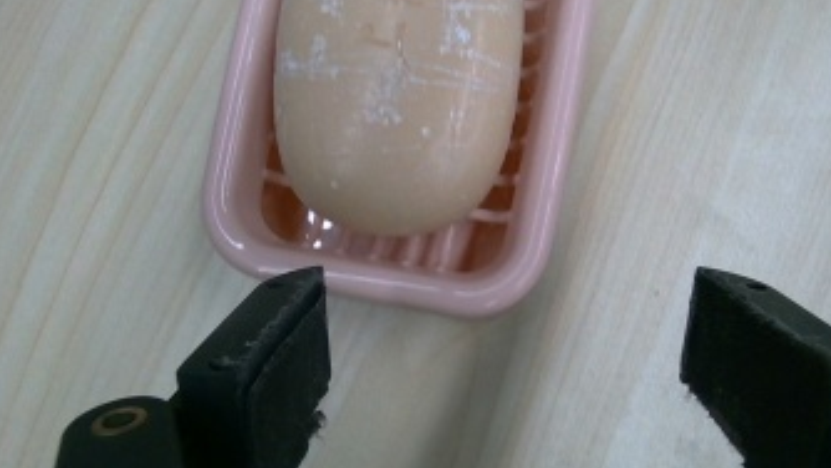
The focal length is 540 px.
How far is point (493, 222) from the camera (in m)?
0.141
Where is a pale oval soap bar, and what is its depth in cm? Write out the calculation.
Location: (399, 38)
Opposite edges: (274, 102), (513, 102)
Size in the image = 513 - 274 = 239 px
True size ≈ 5.4 cm
Depth = focal length × true size / size in the image = 540 × 5.4 / 239 = 12.2 cm
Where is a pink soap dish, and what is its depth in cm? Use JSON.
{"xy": [466, 285], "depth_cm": 12.3}
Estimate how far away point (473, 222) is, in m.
0.146
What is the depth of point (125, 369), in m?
0.160
